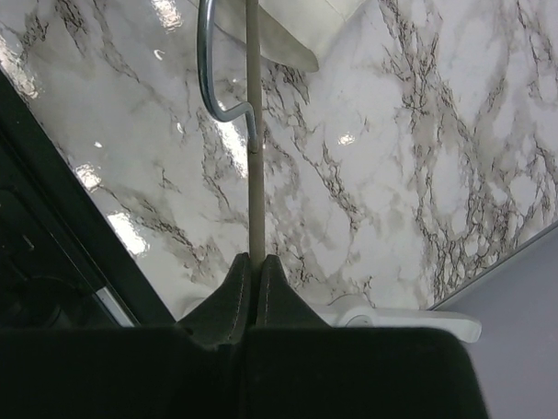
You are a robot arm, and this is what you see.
Input: Who is nearer to the camera, the point at (x=539, y=9) or the point at (x=61, y=176)? Use a full sentence.
Output: Of the two, the point at (x=539, y=9) and the point at (x=61, y=176), the one nearest the camera is the point at (x=61, y=176).
Input: What's farther from the viewpoint: the point at (x=515, y=418) or the point at (x=238, y=4)? Use a full sentence.
Output: Of the point at (x=515, y=418) and the point at (x=238, y=4), the one farther from the camera is the point at (x=515, y=418).
Input: What is the distance between the camera and the point at (x=475, y=260)? Measure in cm. Round it. Use a full sentence.
Output: The range from the camera to the point at (x=475, y=260) is 46 cm.
Input: the depth at the point at (x=268, y=80)? Measure in cm. Round it. Use a full sentence.
Output: The point at (x=268, y=80) lies at roughly 32 cm from the camera.
Input: distance from camera to the point at (x=284, y=238)? Measure in cm. Round it. Use a full sentence.
Output: Relative to the camera, the point at (x=284, y=238) sits at a depth of 36 cm.
